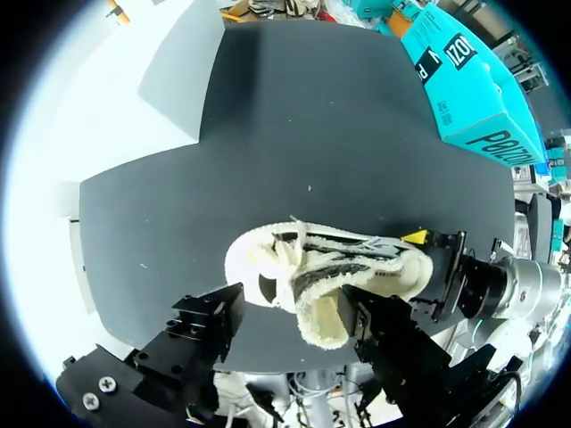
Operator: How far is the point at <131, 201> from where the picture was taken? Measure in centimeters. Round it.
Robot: 22 cm
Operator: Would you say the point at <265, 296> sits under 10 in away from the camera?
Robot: Yes
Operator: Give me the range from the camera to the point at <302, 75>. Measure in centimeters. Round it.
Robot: 23 cm
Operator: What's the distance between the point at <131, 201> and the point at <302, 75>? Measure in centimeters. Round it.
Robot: 33 cm
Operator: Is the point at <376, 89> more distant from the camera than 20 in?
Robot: No
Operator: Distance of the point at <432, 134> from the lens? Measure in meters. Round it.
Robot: 0.24 m
